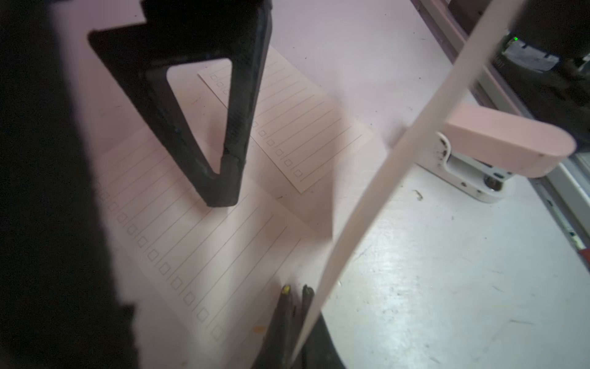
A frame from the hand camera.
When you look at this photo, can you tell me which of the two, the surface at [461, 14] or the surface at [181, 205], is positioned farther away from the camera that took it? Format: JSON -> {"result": "surface at [461, 14]"}
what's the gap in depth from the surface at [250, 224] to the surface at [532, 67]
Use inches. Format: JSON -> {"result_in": 2.1}
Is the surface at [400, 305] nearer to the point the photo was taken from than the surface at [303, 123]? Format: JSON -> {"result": true}
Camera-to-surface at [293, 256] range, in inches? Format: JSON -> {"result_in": 4.3}
